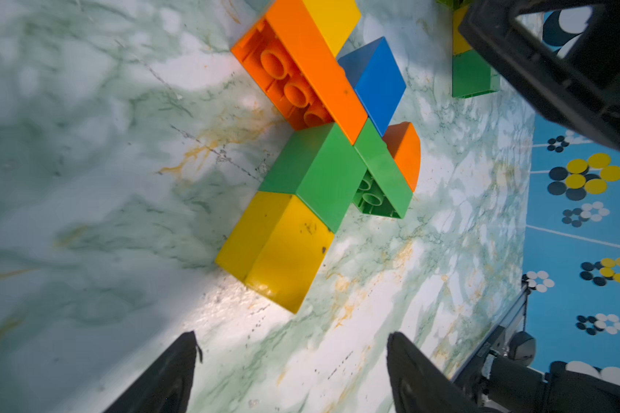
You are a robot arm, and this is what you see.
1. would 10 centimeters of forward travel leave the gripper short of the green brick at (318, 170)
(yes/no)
No.
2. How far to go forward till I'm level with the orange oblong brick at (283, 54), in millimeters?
57 millimeters forward.
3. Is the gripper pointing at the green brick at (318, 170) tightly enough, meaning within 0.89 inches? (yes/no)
No.
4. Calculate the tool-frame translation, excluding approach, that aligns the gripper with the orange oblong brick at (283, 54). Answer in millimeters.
The gripper should go 1 millimeter left and 95 millimeters up.
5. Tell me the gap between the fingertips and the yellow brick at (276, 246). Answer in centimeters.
Looks like 3.6 centimeters.
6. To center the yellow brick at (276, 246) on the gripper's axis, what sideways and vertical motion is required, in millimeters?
To center the yellow brick at (276, 246) on the tool axis, the gripper moves 4 millimeters left and 28 millimeters up.
